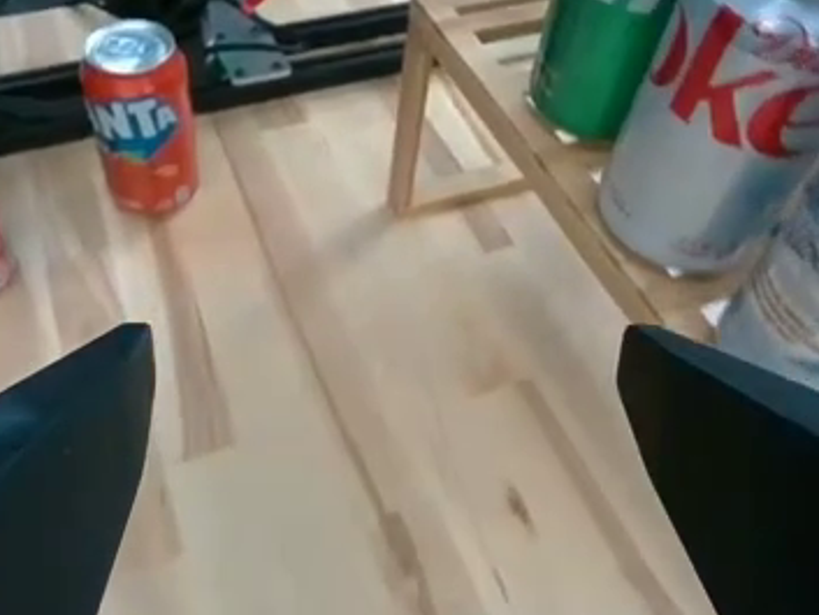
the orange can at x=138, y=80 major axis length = 4.8 inches
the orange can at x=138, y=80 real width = 2.4 inches
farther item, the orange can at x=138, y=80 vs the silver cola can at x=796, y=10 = the orange can
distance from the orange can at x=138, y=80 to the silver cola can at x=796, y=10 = 13.3 inches
